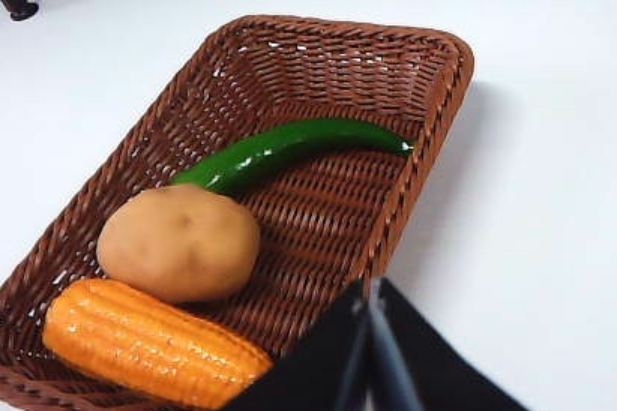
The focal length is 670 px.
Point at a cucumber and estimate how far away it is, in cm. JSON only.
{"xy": [282, 149], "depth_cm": 42.4}
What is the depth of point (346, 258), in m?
0.392
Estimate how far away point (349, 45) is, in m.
0.458
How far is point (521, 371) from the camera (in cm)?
34.3
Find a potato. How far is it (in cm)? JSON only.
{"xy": [177, 243], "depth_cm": 34.3}
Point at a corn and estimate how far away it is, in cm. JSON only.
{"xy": [150, 342], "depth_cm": 32.2}
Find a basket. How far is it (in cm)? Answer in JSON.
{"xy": [328, 92], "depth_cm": 48.2}
